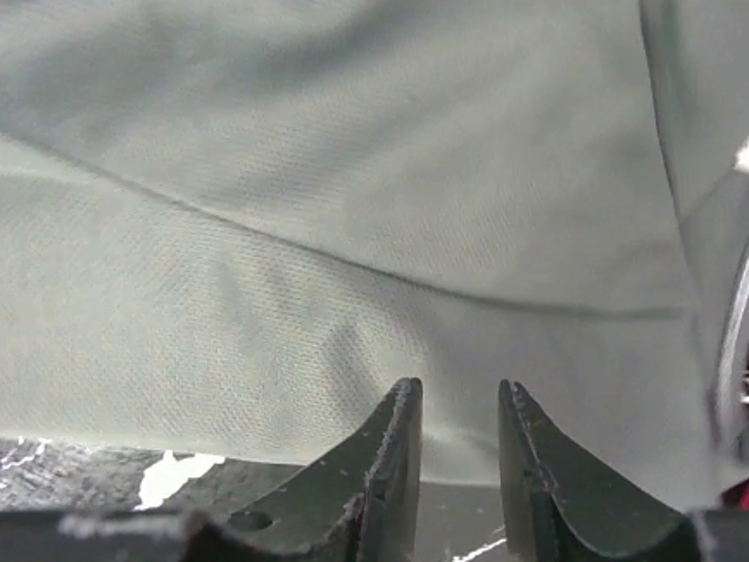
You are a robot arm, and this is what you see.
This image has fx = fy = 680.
Determine whether the grey cloth at (264, 152) must be displaced right or left in the image frame to align with the gripper.
a) right b) left
a
Would the fingertips end up short of the grey cloth at (264, 152) if the gripper moved forward exactly 2 cm?
a) No b) Yes
b
